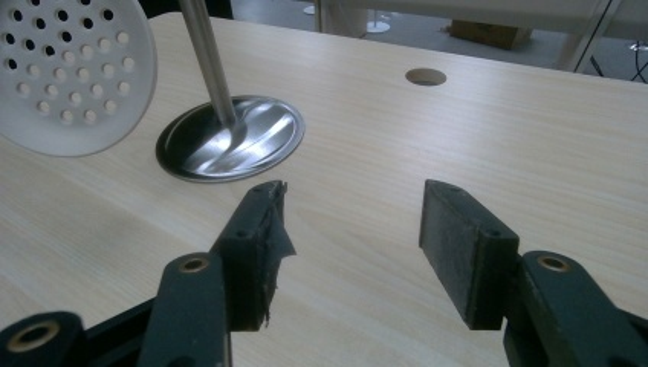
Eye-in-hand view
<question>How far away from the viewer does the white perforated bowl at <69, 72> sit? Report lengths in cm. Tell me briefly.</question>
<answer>In camera coordinates, the white perforated bowl at <69, 72> has a depth of 18.9 centimetres.</answer>
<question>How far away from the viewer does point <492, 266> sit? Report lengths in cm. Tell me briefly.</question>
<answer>In camera coordinates, point <492, 266> has a depth of 7.0 centimetres.</answer>
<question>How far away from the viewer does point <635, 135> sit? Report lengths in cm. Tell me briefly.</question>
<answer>In camera coordinates, point <635, 135> has a depth of 30.9 centimetres.</answer>
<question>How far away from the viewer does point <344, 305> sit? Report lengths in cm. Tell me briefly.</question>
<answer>In camera coordinates, point <344, 305> has a depth of 20.9 centimetres.</answer>
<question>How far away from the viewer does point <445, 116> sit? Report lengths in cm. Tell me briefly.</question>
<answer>In camera coordinates, point <445, 116> has a depth of 34.9 centimetres.</answer>
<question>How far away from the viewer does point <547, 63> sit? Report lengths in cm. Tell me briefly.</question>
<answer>In camera coordinates, point <547, 63> has a depth of 178.7 centimetres.</answer>
